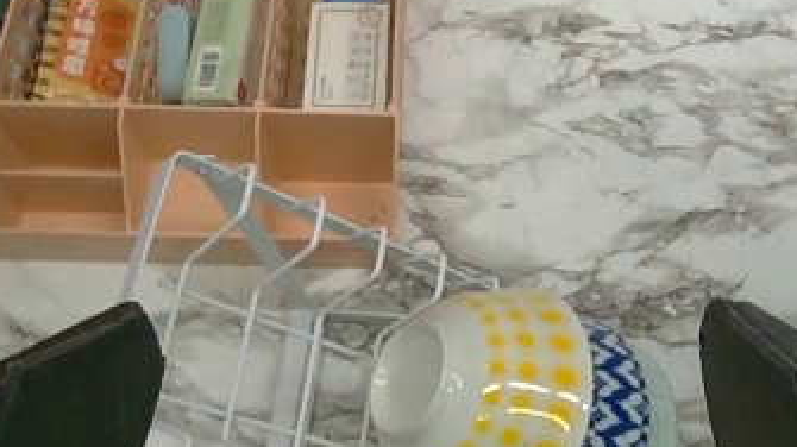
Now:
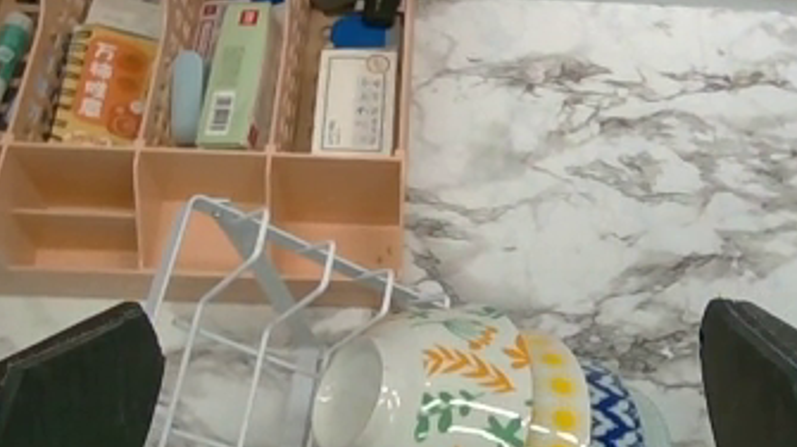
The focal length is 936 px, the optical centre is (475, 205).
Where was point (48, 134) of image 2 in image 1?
[30, 92]
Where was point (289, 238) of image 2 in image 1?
[277, 195]
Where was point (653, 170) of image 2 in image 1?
[654, 123]
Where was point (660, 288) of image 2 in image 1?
[662, 245]
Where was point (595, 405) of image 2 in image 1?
[600, 365]
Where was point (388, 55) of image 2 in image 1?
[381, 8]
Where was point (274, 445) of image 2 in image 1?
[267, 409]
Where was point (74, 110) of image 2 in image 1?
[57, 68]
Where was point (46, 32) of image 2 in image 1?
out of view
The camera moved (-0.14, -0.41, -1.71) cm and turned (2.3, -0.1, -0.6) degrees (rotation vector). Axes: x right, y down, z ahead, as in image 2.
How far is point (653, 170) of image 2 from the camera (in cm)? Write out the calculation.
In image 1: (654, 123)
Lens distortion: small
Corrected for the turn = (654, 123) rotated by (-2.3, 0.1, 0.6) degrees = (656, 163)
Shift in y = 163 - 170 = -7 px, too small to triangulate
Depth ≈ 68.9 cm
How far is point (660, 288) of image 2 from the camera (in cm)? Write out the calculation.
In image 1: (662, 245)
Lens distortion: small
Corrected for the turn = (662, 245) rotated by (-2.3, 0.1, 0.6) degrees = (664, 285)
Shift in x = 664 - 660 = 4 px, too small to triangulate
Depth ≈ 64.2 cm
